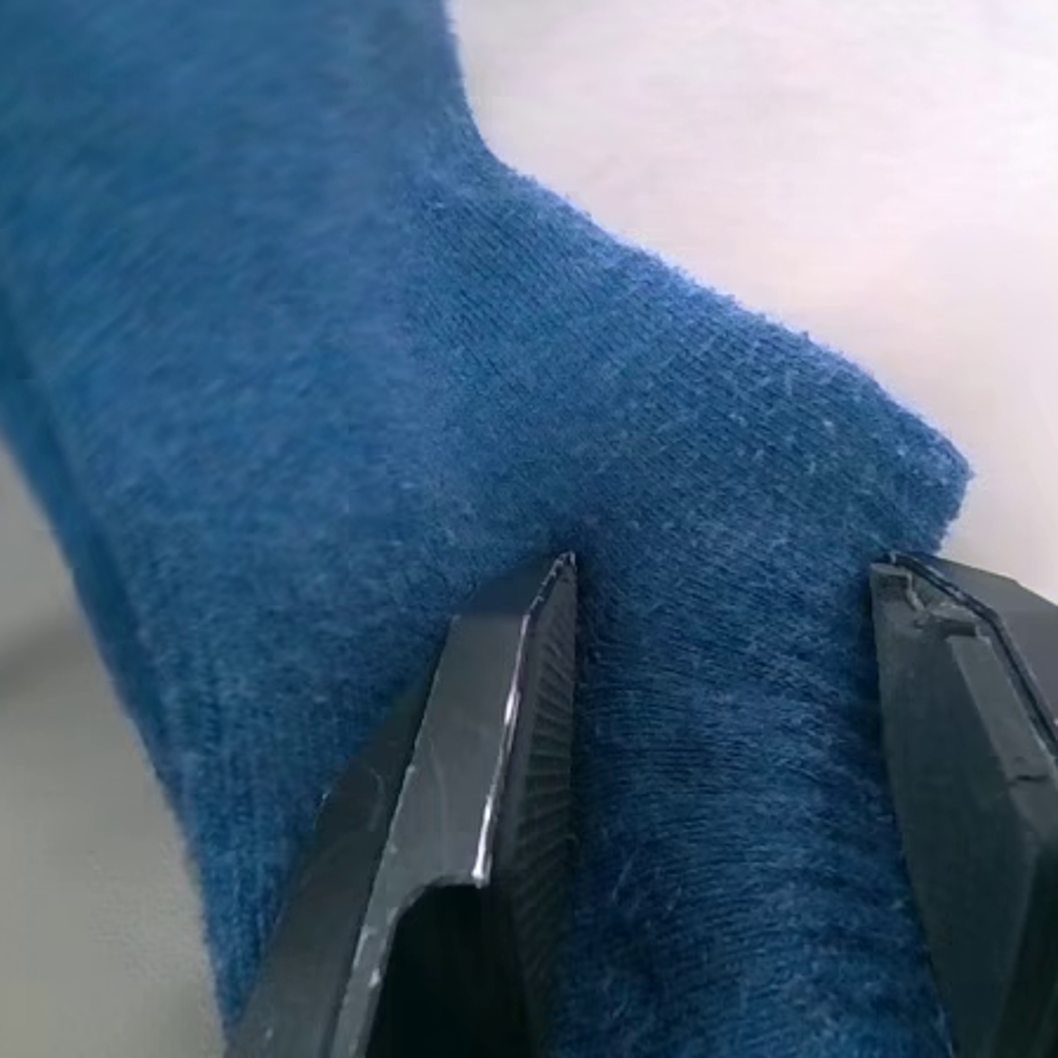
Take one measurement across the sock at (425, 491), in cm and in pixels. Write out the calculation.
Real span: about 8.9 cm
Edges: (36, 491), (960, 491)
Span in the image = 960 - 36 = 924 px
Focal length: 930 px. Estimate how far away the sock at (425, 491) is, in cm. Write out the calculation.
Depth = focal length * real span / span in the image = 930 * 8.9 / 924 = 9.0 cm
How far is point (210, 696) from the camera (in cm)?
7.9
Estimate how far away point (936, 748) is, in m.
0.074
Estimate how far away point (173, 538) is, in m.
0.084
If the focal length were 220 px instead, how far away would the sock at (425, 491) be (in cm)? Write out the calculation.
Depth = focal length * real span / span in the image = 220 * 8.9 / 924 = 2.1 cm
